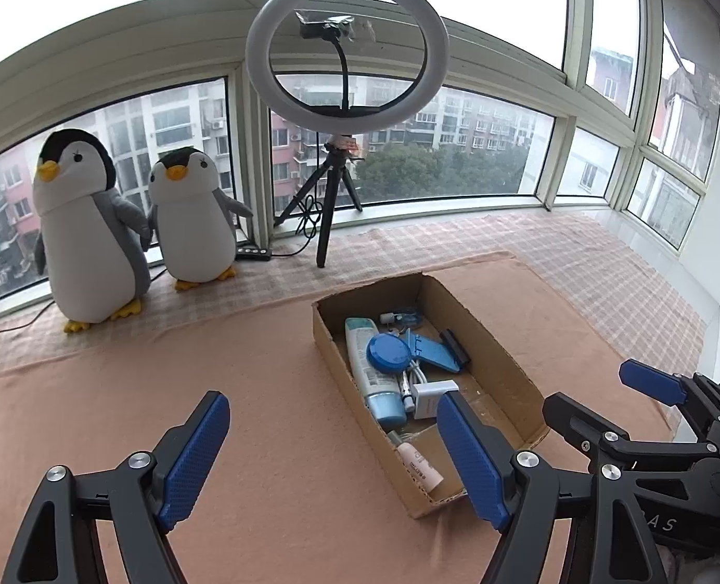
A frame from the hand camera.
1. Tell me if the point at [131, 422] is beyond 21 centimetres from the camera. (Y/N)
Y
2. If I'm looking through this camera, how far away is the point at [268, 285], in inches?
18.7
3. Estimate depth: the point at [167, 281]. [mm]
463
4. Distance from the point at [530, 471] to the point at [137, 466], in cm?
10.5
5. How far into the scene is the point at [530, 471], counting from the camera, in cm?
6.7
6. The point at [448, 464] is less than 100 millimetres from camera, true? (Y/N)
N
